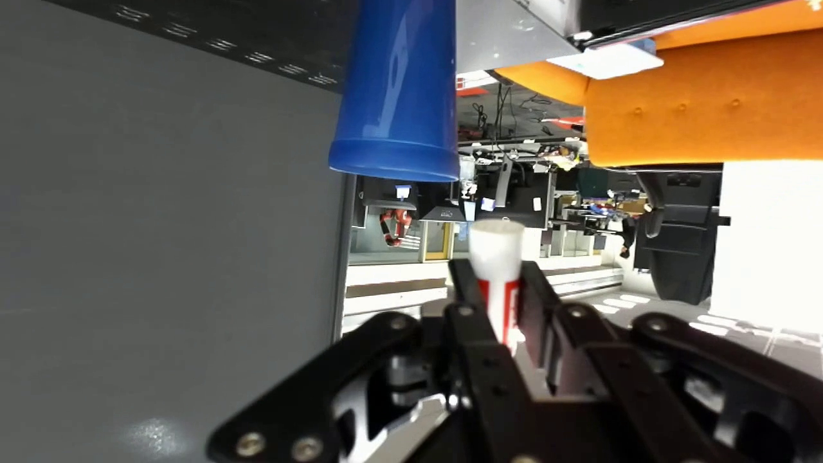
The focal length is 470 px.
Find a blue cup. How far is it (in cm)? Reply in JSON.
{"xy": [395, 137], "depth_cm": 27.4}
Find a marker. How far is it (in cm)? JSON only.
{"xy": [496, 235], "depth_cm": 15.4}
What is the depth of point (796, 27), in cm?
178.7
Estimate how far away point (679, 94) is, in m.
2.102
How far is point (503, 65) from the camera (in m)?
0.461
